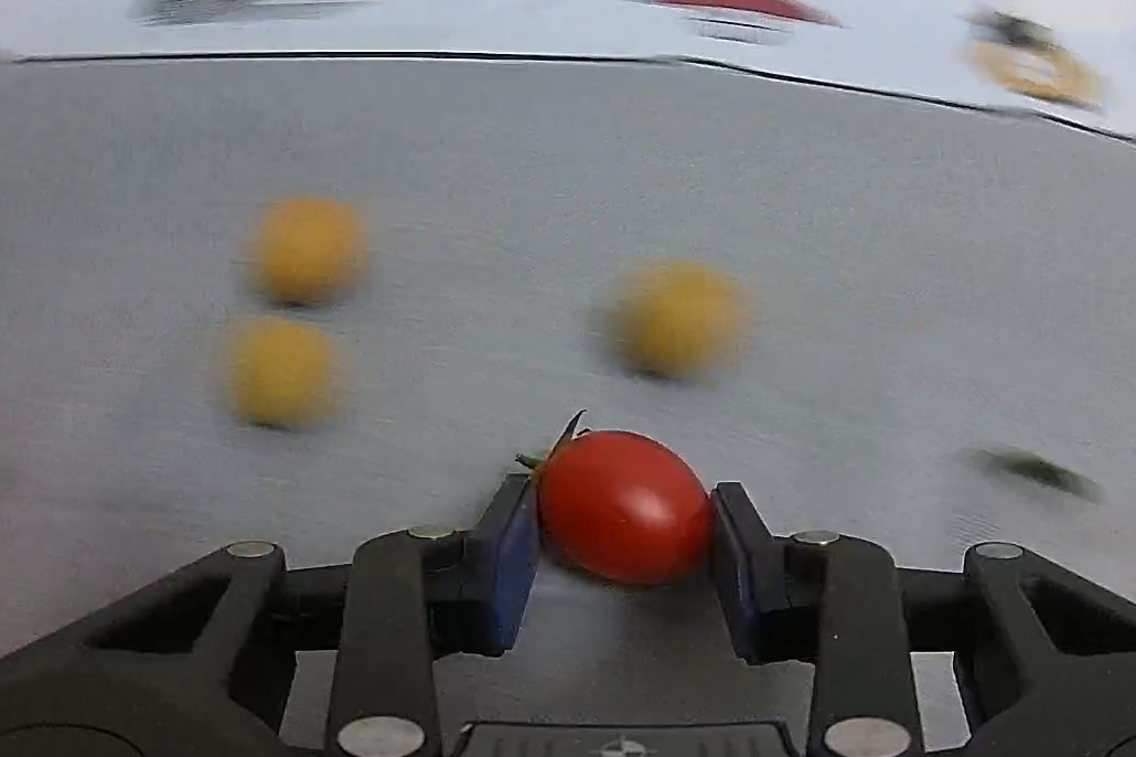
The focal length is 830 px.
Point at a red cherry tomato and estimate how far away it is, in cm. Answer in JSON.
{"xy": [619, 500], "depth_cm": 12.9}
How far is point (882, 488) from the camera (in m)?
0.177
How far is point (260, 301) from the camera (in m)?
0.208
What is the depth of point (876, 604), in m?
0.080
